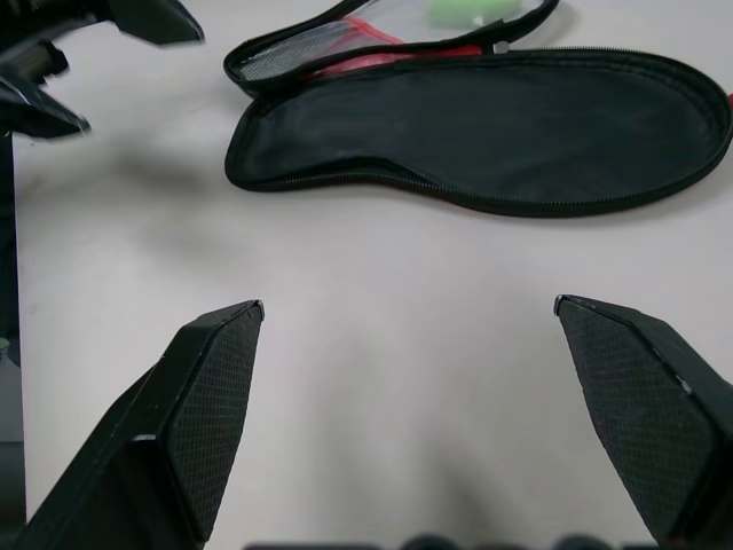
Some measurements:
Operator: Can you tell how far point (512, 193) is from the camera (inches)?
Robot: 8.5
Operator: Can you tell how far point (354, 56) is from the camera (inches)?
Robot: 12.9
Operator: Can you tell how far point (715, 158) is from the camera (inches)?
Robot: 8.3
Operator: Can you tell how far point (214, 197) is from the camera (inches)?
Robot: 10.2
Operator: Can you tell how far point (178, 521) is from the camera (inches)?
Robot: 2.6
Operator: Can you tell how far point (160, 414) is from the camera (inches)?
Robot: 2.4
